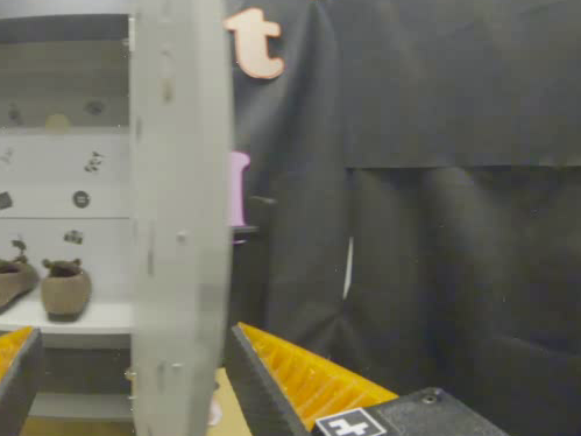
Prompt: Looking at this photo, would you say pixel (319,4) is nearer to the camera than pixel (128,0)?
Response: Nope

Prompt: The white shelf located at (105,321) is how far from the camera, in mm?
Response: 528 millimetres

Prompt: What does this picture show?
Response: A gripper with orange ribbed fingers is in front of a white cabinet with its door open, showing brown slipper-like shoes on a shelf, with black fabric hanging behind.

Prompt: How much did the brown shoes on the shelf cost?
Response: The photo can't tell us that.

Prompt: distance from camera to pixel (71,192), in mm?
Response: 701 millimetres

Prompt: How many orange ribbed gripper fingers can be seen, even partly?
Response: Two

